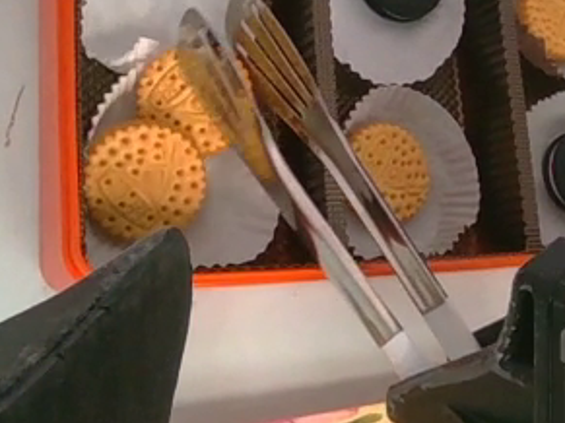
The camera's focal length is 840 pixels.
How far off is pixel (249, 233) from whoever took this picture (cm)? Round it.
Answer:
36 cm.
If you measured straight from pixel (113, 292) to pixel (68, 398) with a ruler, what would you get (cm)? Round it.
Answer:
2 cm.
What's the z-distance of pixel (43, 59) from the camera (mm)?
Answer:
349 mm.
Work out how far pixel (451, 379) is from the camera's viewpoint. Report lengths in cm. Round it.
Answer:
27 cm.
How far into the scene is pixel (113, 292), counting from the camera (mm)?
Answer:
115 mm.
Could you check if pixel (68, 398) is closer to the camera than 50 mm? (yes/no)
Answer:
No.
